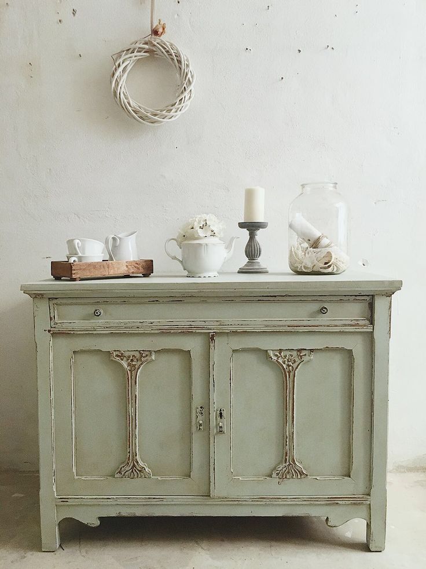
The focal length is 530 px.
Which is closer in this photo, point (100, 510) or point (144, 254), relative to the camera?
point (100, 510)

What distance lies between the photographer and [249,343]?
1.90m

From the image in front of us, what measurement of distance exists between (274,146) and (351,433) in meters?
1.33

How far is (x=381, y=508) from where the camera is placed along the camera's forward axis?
6.29ft

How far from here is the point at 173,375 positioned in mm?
1926

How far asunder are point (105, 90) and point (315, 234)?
47.2 inches

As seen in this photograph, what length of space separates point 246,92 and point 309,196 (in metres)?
0.60

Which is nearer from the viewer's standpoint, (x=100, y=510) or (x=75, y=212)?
(x=100, y=510)

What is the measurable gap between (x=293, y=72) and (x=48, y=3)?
116cm

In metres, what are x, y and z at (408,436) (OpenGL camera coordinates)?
(0.96, -0.74, -2.58)

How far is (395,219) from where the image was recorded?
251 cm

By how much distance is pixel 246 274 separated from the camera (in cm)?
218

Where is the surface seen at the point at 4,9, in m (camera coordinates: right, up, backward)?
(-0.95, 1.26, -2.41)

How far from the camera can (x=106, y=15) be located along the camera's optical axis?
241cm

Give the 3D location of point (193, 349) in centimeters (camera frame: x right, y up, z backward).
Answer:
(-7, -23, -190)

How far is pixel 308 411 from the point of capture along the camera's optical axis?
6.30ft

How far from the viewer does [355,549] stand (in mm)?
1965

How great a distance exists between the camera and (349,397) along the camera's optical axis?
1.92 m

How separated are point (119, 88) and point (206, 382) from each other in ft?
4.44

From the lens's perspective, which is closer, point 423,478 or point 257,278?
point 257,278

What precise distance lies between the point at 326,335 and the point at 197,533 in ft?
3.07
